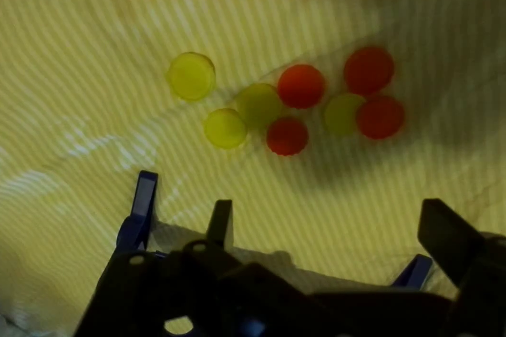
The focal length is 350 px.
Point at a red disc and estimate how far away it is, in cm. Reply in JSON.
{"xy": [300, 87], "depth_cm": 23.5}
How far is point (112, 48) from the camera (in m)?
0.23
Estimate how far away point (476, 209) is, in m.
0.25
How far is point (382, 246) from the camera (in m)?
0.30
